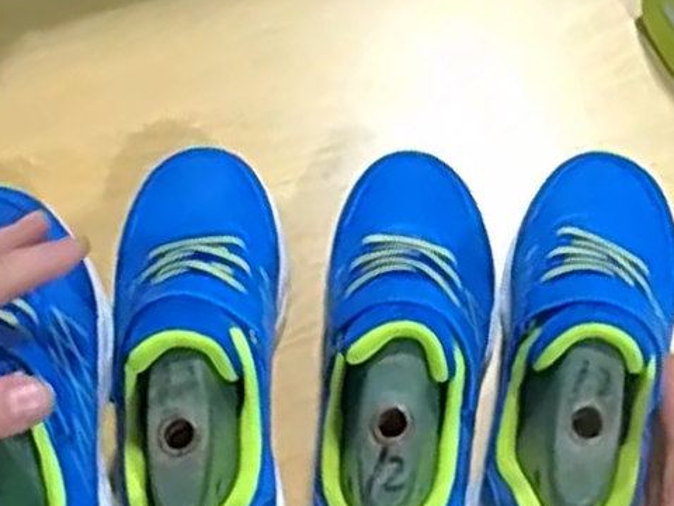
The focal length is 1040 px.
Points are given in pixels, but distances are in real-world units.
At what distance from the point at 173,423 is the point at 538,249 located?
177 mm

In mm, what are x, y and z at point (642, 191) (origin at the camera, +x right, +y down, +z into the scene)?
(144, -29, 485)

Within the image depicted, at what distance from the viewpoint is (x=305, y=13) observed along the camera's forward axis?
0.586m

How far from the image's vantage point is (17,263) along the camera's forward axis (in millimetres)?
406

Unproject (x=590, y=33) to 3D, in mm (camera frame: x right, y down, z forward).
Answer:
(141, -122, 572)

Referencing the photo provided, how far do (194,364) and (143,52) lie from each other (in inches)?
9.30

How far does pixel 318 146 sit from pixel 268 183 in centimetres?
3.4

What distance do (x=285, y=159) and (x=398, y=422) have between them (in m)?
0.196

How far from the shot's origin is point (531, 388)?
0.419m

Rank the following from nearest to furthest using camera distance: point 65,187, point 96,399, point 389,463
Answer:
point 389,463 < point 96,399 < point 65,187

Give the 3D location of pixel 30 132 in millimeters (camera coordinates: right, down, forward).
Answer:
(-161, -63, 553)

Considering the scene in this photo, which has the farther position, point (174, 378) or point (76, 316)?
point (76, 316)

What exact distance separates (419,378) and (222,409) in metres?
0.079

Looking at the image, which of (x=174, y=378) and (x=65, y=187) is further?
(x=65, y=187)

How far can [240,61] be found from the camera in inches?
22.46

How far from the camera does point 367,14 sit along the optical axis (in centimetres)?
58.1

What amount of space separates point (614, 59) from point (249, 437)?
0.980ft

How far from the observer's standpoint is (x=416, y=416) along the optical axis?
1.290 feet

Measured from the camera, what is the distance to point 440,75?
560 millimetres

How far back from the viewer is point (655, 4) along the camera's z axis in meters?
0.551

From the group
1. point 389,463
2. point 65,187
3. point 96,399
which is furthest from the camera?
point 65,187

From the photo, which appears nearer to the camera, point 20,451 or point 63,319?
point 20,451

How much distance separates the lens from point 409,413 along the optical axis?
1.279ft
